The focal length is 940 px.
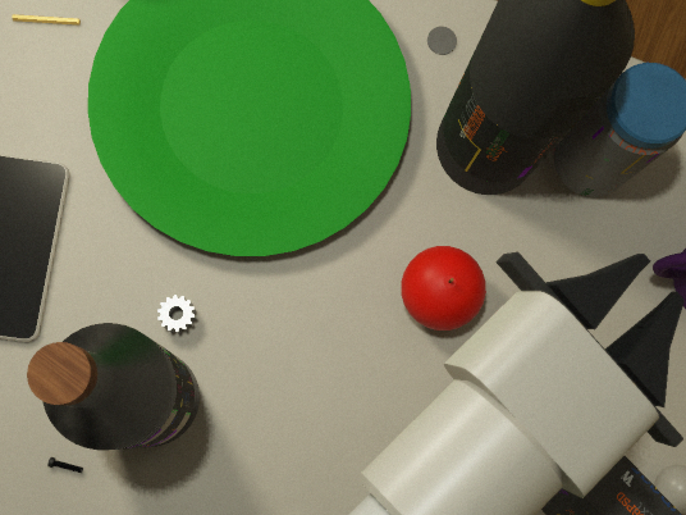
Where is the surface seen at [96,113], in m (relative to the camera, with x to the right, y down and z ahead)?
(-0.201, -0.117, 0.769)

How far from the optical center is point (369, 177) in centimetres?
77.4

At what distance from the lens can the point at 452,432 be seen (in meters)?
0.377

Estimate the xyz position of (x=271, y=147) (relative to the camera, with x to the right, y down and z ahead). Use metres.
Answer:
(-0.059, -0.091, 0.788)

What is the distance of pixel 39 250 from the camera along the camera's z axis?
2.486ft

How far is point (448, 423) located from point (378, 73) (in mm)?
470

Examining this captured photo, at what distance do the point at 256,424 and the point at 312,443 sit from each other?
0.047m

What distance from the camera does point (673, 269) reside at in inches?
29.88

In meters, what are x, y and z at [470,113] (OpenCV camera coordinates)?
(0.090, -0.102, 0.667)

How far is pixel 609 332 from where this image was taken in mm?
778

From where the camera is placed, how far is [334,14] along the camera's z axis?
31.64 inches

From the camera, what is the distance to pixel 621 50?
0.556 metres

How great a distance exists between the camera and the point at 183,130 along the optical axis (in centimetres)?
78.7

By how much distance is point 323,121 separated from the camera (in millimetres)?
795
